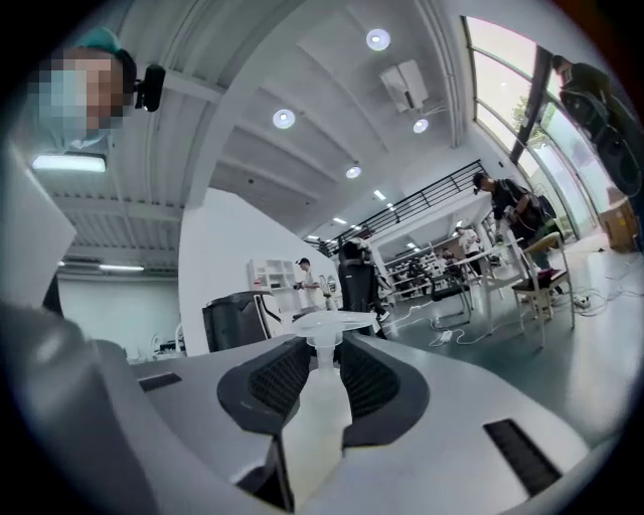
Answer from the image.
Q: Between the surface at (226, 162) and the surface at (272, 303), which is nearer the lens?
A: surface at (272, 303)
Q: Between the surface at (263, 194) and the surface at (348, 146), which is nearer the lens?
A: surface at (348, 146)
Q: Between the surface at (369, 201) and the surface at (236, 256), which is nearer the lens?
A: surface at (236, 256)
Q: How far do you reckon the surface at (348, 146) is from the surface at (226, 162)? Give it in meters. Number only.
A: 4.45
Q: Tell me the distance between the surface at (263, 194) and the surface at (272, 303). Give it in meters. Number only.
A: 5.80
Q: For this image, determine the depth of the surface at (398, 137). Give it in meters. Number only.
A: 4.63
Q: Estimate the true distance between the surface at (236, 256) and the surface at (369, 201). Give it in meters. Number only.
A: 6.24
